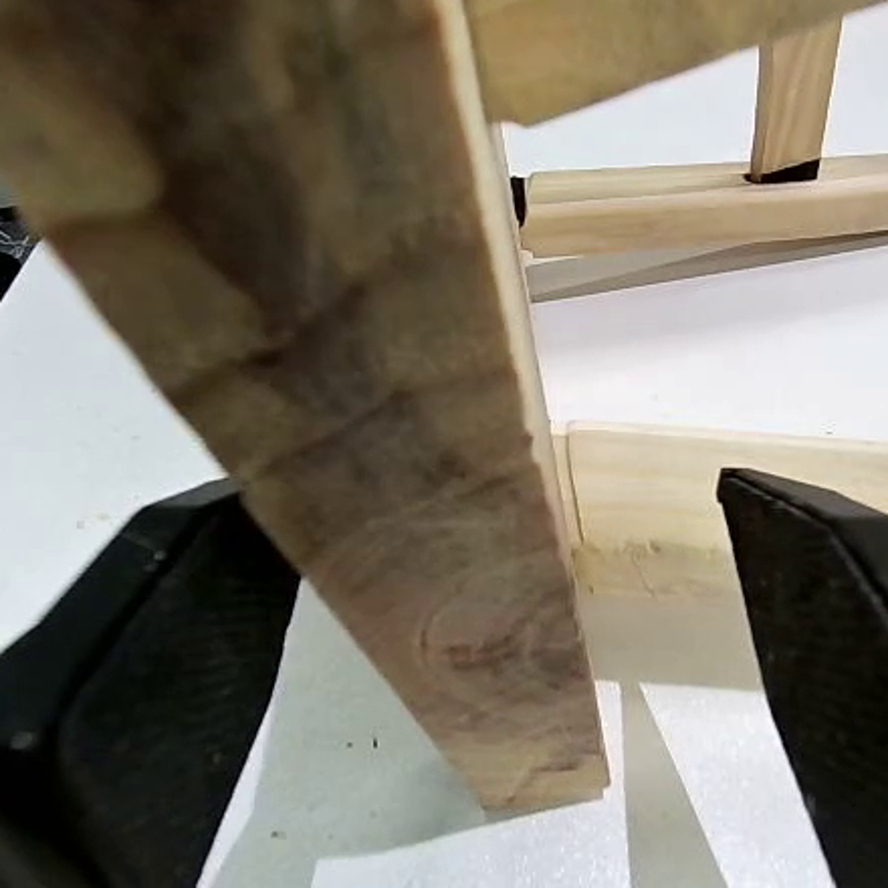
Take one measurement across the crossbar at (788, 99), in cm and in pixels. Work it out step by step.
Actual size: about 2.6 cm
Edge pixels: (757, 97), (827, 103)
Size in the image = sqrt((827 - 757)^2 + (103 - 97)^2) = 70 px
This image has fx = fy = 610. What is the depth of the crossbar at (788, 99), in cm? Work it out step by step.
Distance = focal length * actual size / size in the image = 610 * 2.6 / 70 = 22.7 cm
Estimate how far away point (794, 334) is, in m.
0.210
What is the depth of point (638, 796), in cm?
11.0
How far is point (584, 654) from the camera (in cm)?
8.3
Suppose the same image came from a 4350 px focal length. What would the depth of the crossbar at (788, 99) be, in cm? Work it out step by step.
Distance = focal length * actual size / size in the image = 4350 * 2.6 / 70 = 161.6 cm
